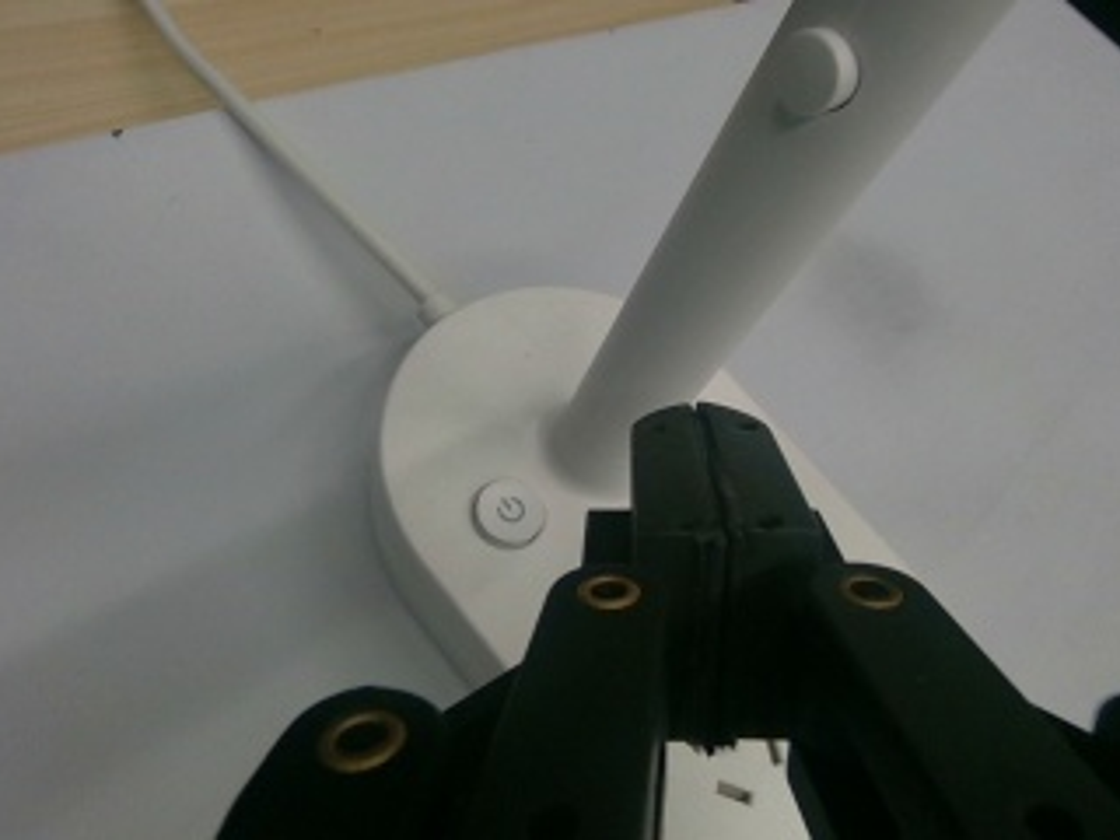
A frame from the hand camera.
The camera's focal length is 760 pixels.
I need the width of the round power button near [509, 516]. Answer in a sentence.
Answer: From the image, the width of the round power button near [509, 516] is estimated at 1.5 centimeters.
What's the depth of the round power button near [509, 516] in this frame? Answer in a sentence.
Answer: The distance between the lens and the round power button near [509, 516] is 16.7 centimeters.
